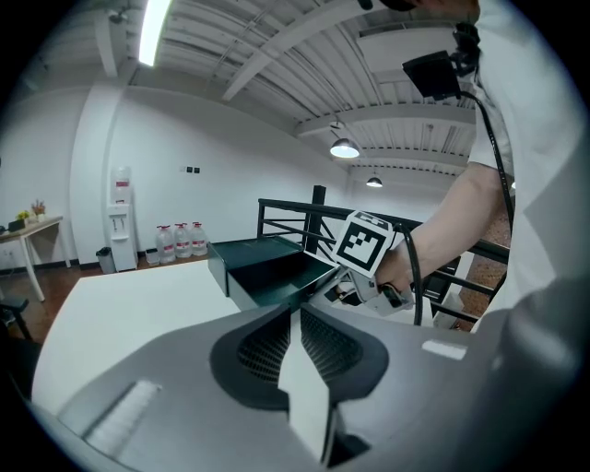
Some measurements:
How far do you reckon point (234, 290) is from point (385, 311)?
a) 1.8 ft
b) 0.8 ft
b) 0.8 ft

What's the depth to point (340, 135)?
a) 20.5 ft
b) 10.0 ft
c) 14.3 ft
b) 10.0 ft

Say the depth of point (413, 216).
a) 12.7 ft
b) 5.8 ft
a) 12.7 ft

